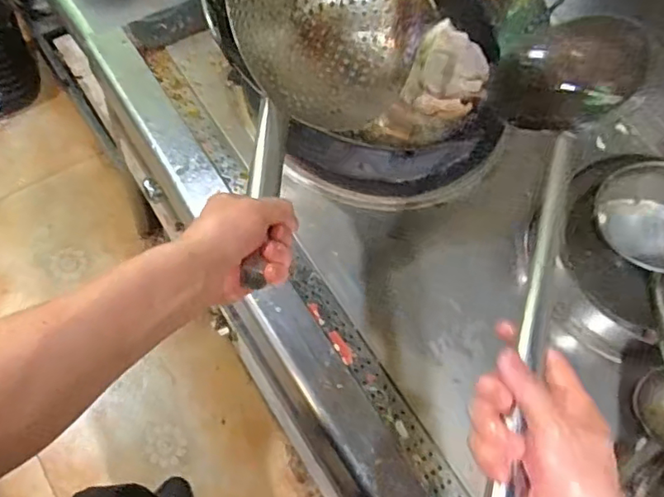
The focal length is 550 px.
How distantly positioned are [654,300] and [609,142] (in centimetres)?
36.2

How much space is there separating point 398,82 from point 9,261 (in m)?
1.339

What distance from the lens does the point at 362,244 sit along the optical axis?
34.83 inches

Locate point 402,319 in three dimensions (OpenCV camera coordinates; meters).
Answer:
(0.095, 0.105, 0.833)

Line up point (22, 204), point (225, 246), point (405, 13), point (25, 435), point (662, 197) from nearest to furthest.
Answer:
point (25, 435) → point (225, 246) → point (405, 13) → point (662, 197) → point (22, 204)

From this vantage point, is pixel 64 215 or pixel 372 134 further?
pixel 64 215

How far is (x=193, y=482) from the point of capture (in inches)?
53.25

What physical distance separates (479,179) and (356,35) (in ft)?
1.156

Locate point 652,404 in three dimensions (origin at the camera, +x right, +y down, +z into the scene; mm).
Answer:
(422, 216, 835)

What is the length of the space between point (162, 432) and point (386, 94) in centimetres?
107.2

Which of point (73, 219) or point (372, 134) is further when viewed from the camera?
point (73, 219)

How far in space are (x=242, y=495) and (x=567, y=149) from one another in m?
1.174

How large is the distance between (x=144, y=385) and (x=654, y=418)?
1.096 meters

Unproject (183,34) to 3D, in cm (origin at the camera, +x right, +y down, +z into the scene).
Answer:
(-26.1, -36.8, 94.9)

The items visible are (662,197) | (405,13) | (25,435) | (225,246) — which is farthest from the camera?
(662,197)

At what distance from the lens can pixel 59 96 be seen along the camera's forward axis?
1.737 m

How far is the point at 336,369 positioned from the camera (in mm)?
730

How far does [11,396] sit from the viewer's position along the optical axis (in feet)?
1.033

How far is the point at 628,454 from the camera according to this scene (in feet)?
2.702

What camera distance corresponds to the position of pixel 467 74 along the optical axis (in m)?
0.831

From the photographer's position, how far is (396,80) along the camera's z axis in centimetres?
72.2

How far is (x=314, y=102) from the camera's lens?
68.7cm

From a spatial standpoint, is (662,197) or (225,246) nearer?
(225,246)
